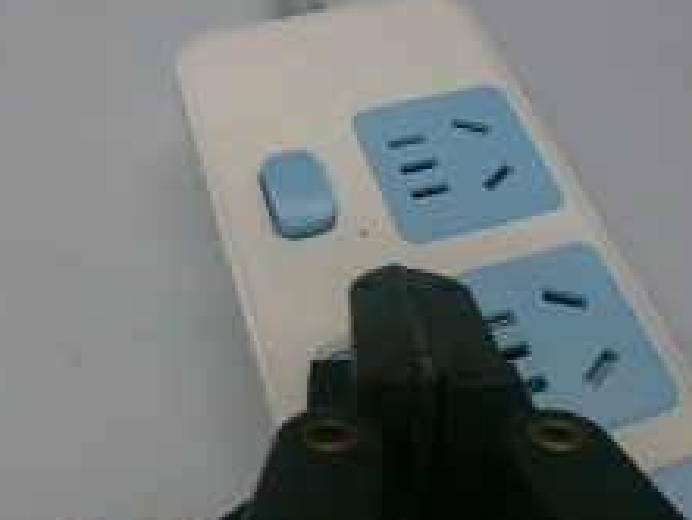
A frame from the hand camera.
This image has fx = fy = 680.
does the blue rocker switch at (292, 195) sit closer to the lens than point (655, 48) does yes
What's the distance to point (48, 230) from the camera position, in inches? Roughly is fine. Approximately 6 in.
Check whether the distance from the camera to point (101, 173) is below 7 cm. no
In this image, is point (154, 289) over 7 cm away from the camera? yes
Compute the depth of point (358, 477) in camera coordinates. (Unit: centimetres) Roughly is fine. It's 6 cm away.
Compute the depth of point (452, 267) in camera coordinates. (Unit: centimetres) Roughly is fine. Somewhere near 12 cm.
